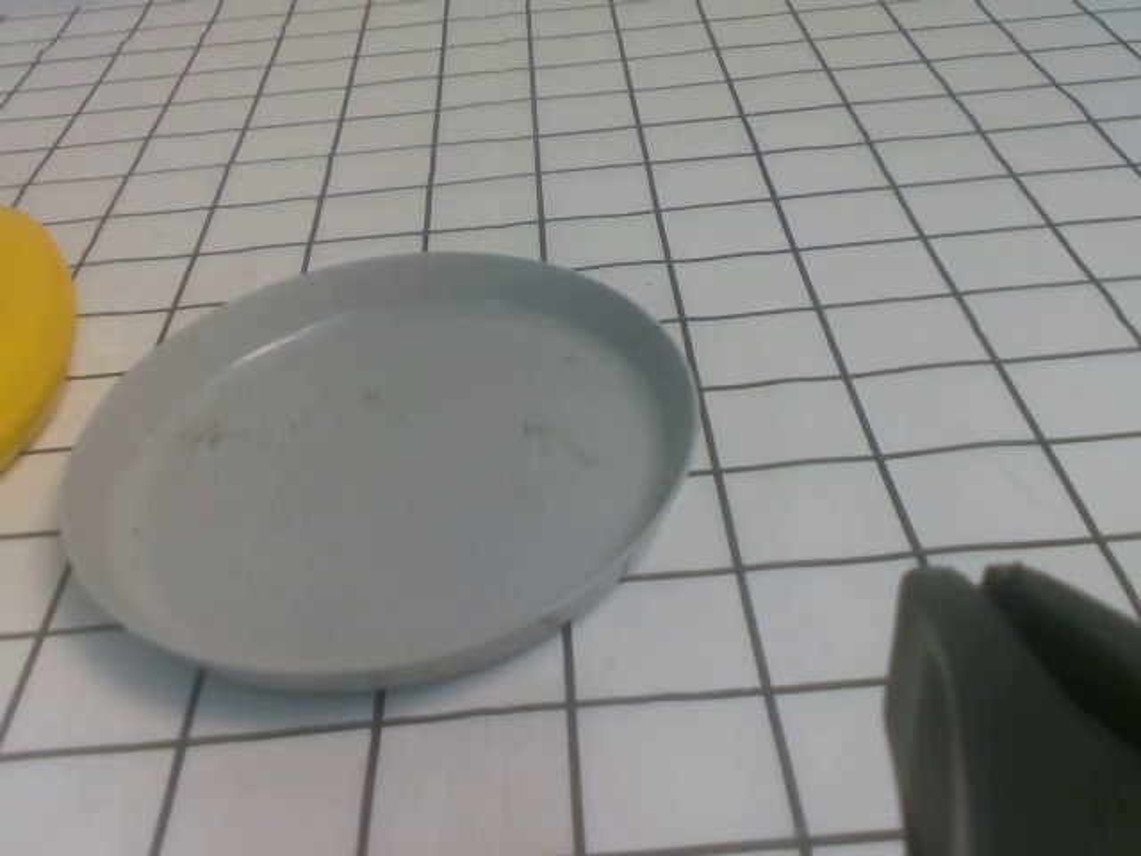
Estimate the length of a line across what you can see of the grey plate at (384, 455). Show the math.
Physical span ≈ 18.4 cm
Edge pixels: (61, 513), (696, 433)
Span in pixels = √((696 - 61)² + (513 - 433)²) = 640 px
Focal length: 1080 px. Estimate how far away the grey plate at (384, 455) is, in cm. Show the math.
Distance from the camera = focal length × physical span / span in pixels = 1080 × 18.4 / 640 = 31.1 cm
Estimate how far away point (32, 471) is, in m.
0.353
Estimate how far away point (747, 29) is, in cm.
57.3
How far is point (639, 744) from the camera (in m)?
0.255
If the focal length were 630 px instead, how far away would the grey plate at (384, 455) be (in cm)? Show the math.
Distance from the camera = focal length × physical span / span in pixels = 630 × 18.4 / 640 = 18.1 cm
